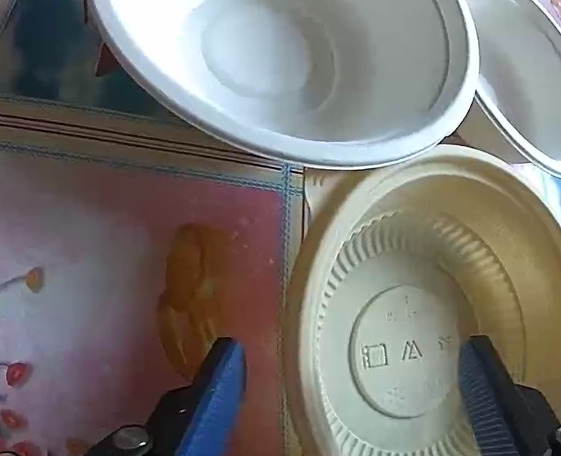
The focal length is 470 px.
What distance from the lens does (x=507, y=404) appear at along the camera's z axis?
3.25 inches

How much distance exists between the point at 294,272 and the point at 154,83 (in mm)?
62

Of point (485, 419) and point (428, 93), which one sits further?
point (428, 93)

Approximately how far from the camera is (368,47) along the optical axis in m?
0.195

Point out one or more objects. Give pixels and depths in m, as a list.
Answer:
- smaller-looking white bowl [533,69]: 0.244 m
- large white bowl [275,16]: 0.202 m
- cream ribbed bowl [418,288]: 0.193 m

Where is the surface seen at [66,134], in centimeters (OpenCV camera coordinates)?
(-7.9, -3.3, 15.6)

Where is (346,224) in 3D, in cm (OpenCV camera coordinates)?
(1.8, -0.1, 13.1)

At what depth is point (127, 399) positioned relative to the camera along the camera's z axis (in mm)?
140

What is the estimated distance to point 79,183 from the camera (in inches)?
6.03

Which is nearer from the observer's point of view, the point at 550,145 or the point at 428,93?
the point at 428,93

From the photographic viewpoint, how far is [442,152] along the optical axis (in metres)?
0.151

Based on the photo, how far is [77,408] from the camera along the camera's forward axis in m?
0.133

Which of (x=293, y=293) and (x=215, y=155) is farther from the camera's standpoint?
(x=215, y=155)

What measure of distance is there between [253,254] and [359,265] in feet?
0.145

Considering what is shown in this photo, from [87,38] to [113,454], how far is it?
0.157 m

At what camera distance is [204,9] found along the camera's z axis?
187mm

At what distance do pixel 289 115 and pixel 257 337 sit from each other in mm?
90

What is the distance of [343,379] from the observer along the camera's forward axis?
170 mm
